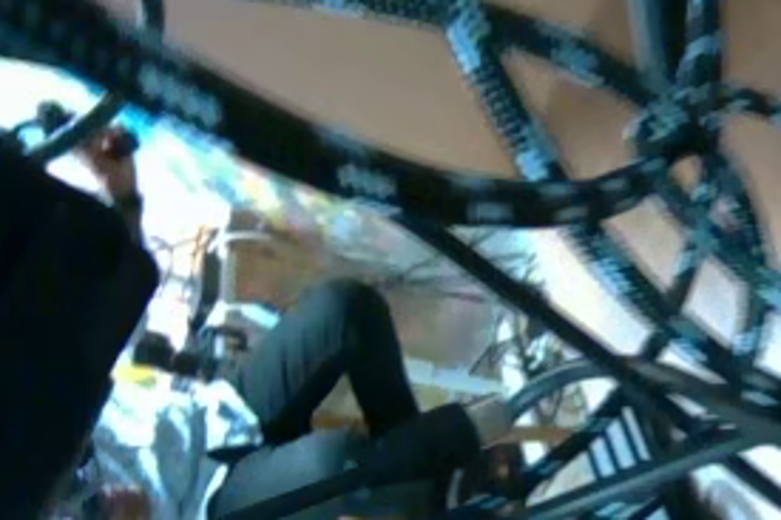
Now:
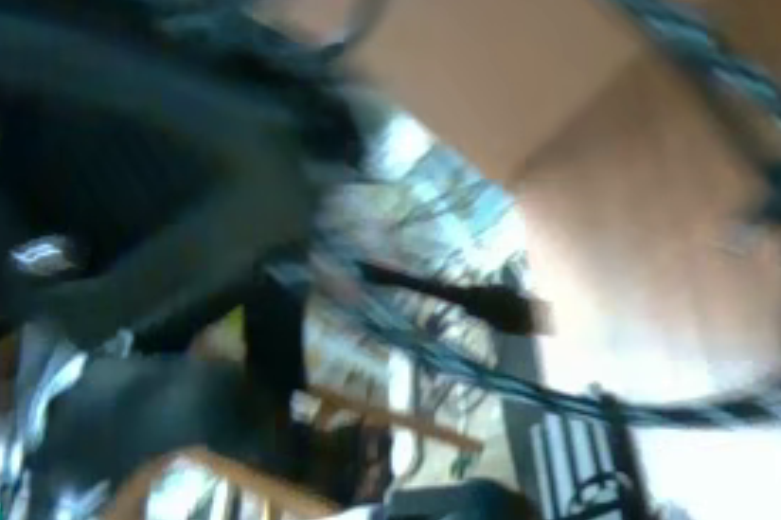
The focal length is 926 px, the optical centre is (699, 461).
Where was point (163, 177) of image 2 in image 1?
moved
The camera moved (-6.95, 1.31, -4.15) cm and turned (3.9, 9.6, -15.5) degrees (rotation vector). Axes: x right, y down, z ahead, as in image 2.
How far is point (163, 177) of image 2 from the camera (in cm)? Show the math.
In image 1: it moved, so can't triangulate
Depth by eye ≈ 13.7 cm
